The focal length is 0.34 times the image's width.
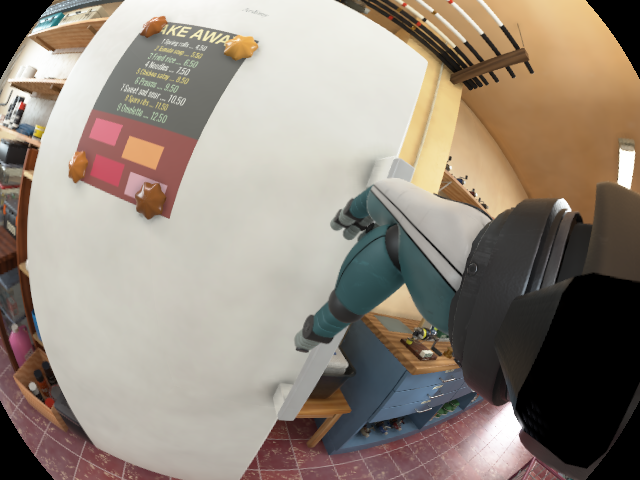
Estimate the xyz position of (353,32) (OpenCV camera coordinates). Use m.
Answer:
(0.062, -0.385, 0.265)

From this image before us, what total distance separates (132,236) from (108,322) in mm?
191

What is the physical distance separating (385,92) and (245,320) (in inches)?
18.04

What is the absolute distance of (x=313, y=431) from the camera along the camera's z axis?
3.495 feet

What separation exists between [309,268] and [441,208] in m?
0.278

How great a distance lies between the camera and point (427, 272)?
0.200ft

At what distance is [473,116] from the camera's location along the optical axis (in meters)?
1.305

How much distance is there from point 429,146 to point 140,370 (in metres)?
1.266

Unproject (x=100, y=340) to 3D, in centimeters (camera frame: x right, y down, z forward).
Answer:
(-43.9, 20.1, 23.4)

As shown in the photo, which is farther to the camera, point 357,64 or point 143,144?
point 357,64

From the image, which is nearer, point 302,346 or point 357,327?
point 302,346

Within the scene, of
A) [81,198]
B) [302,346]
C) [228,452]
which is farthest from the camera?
[228,452]

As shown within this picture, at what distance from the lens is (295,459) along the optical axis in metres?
0.792

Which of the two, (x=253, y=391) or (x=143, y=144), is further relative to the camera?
(x=253, y=391)

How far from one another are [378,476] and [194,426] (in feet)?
4.305

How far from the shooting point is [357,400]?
0.949 metres

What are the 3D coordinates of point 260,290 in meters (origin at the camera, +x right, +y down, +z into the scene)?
(-0.091, 0.078, 0.317)

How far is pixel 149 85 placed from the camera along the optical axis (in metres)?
0.195

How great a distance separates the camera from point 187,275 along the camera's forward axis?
0.278 metres

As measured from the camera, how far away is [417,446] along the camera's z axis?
1.028 meters

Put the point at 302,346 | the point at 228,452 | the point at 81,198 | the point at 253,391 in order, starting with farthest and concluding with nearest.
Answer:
the point at 228,452, the point at 253,391, the point at 81,198, the point at 302,346

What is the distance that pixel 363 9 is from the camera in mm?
538

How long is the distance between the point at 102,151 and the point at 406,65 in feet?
1.856
